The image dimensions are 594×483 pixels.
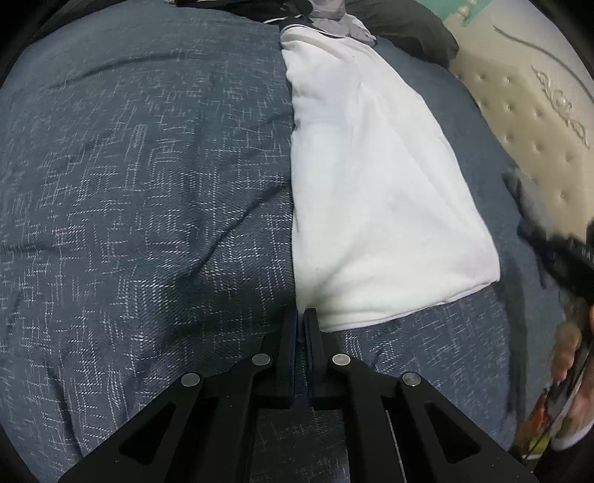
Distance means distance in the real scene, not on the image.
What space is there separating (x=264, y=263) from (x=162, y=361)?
7.7 cm

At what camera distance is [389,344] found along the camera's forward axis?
0.143 metres

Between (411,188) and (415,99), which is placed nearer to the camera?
(411,188)

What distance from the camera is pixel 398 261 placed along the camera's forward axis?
0.155m

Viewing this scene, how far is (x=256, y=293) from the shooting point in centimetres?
11.7

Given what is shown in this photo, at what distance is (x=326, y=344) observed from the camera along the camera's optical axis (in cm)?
9.0

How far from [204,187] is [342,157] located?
10.5 centimetres

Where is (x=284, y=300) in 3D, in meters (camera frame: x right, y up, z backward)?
(-0.007, -0.026, -0.122)

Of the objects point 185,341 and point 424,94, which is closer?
point 185,341

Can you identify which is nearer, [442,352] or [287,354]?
[287,354]

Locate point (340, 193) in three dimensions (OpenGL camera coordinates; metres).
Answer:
(0.029, 0.040, -0.151)

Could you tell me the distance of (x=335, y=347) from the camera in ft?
0.292

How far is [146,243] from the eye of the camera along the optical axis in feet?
0.325

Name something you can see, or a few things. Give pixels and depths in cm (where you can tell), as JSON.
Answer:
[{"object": "blue-grey bedspread", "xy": [141, 193], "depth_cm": 10.6}, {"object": "cream tufted headboard", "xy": [538, 123]}, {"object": "white garment", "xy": [375, 193], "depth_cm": 16.5}]

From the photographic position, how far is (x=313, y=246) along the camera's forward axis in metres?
0.132

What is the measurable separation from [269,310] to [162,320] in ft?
0.186

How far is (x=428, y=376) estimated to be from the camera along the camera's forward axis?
14.5 centimetres

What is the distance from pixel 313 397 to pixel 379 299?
0.092 meters
